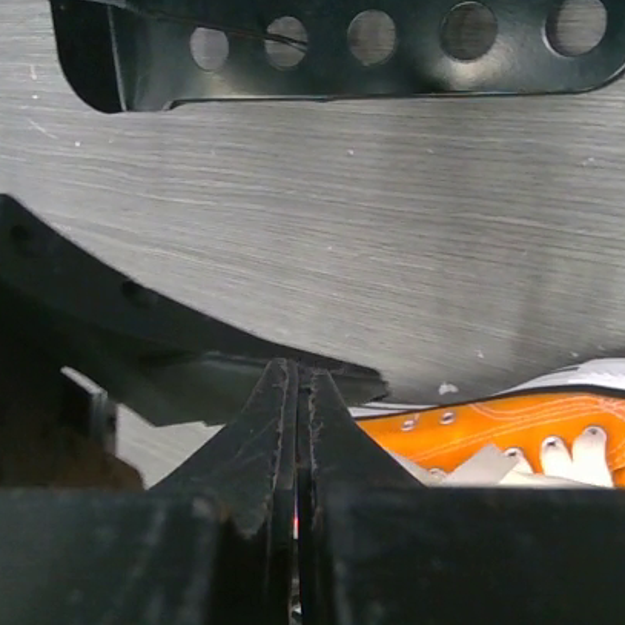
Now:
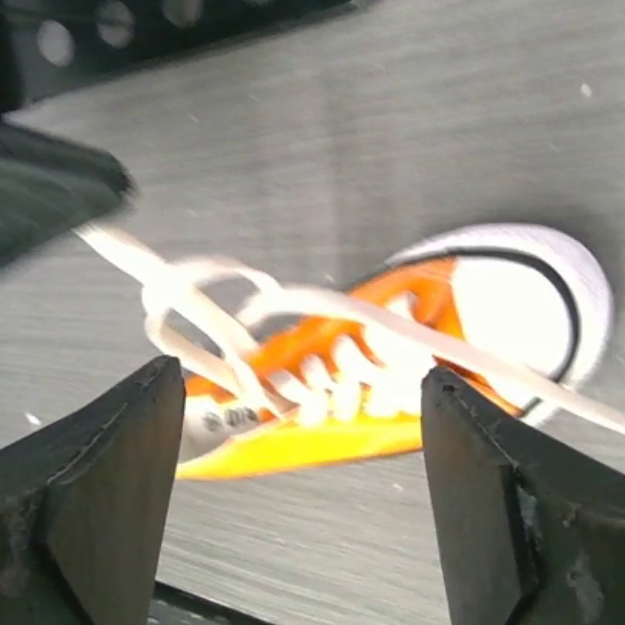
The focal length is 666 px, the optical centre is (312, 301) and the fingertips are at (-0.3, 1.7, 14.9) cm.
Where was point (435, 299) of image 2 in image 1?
out of view
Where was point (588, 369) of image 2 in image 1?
out of view
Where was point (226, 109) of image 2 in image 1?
[394, 154]
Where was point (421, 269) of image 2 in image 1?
[615, 407]
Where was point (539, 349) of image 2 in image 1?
out of view
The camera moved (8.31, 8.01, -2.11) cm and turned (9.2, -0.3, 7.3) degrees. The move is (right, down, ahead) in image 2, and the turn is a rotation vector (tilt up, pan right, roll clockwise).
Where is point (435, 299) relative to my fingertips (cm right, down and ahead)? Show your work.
Match in image 1: out of view, so can't triangulate
Depth by eye ~ 26.0 cm
Right of the camera = (x - centre x) * depth / focal length = (435 - 312) * 26.0 / 666 = 4.8 cm
Down from the camera = (y - centre y) * depth / focal length = (299 - 301) * 26.0 / 666 = -0.1 cm
Offset = (right, down, depth) - fingertips = (4.8, -0.1, 26.0) - (-0.3, 1.7, 14.9) = (5.1, -1.8, 11.1) cm
Between the fingers? no
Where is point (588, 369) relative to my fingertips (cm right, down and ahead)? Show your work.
Match in image 1: out of view, so can't triangulate
Depth by eye ~ 25.0 cm
Right of the camera = (x - centre x) * depth / focal length = (588 - 312) * 25.0 / 666 = 10.4 cm
Down from the camera = (y - centre y) * depth / focal length = (369 - 301) * 25.0 / 666 = 2.6 cm
Offset = (right, down, depth) - fingertips = (10.4, 2.6, 25.0) - (-0.3, 1.7, 14.9) = (10.7, 0.9, 10.1) cm
Between the fingers? no
